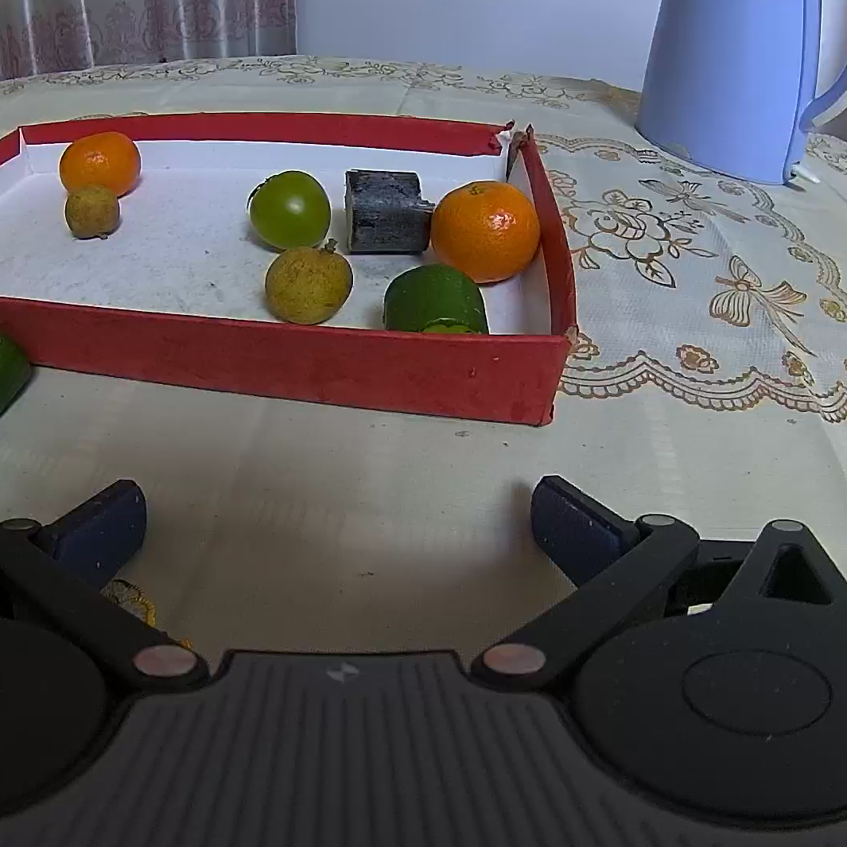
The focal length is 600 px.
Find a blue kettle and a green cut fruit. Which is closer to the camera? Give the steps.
Blue kettle: pixel (744, 45), depth ≈ 33.1 cm
Green cut fruit: pixel (434, 301), depth ≈ 18.1 cm
Compare the depths: 18.1 < 33.1
Closer: green cut fruit
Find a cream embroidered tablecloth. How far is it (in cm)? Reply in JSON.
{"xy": [744, 332], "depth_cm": 22.0}
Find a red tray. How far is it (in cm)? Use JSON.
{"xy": [267, 363], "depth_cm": 17.7}
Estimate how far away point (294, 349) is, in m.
0.170
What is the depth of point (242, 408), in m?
0.187
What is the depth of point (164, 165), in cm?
34.0
